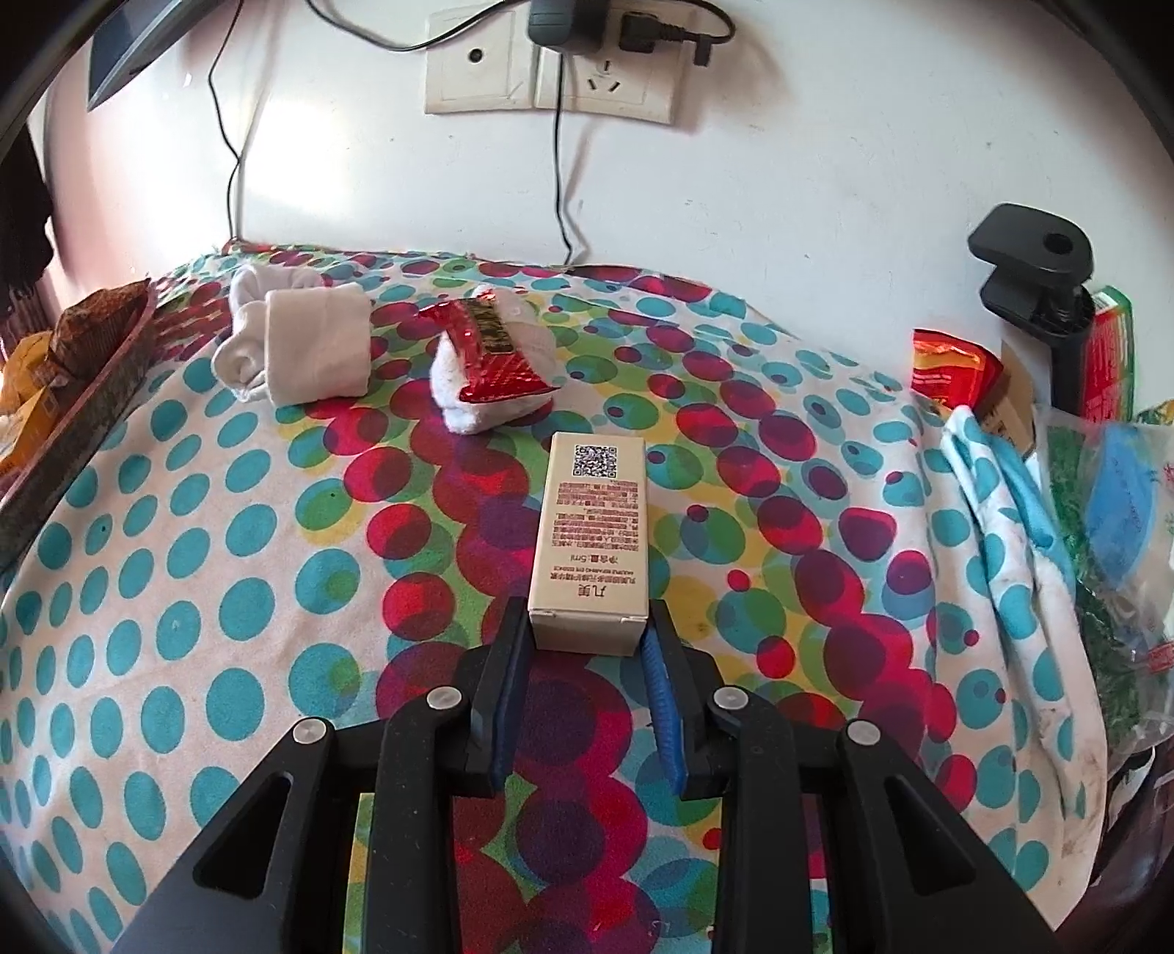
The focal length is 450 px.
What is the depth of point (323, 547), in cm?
13.8
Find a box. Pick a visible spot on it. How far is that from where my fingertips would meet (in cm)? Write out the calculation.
Where the fingertips would meet: pixel (590, 622), depth ≈ 12.9 cm
Box: pixel (588, 584), depth ≈ 10.8 cm
Forward = object depth - fingertip depth = 10.8 - 12.9 = -2.1 cm
Right of the fingertips ≈ 0.0 cm
Down from the fingertips ≈ -1.5 cm
Straight-line distance = sqrt(forward^2 + right^2 + down^2) = sqrt((-2.1)^2 + 0.0^2 + (-1.5)^2) = 2.6 cm
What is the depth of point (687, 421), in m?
0.194
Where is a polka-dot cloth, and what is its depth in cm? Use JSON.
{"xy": [238, 571], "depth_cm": 12.6}
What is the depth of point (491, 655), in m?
0.090
